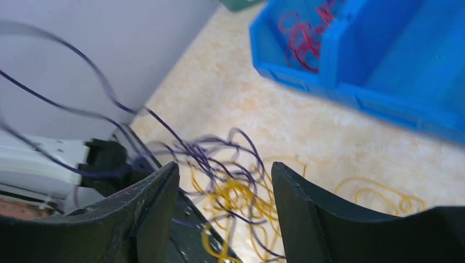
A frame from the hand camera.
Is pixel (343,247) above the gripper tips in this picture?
No.
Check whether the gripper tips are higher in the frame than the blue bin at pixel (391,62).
No.
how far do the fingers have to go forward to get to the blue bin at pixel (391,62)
About 8.4 inches.
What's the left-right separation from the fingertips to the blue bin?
Right by 9.1 inches.
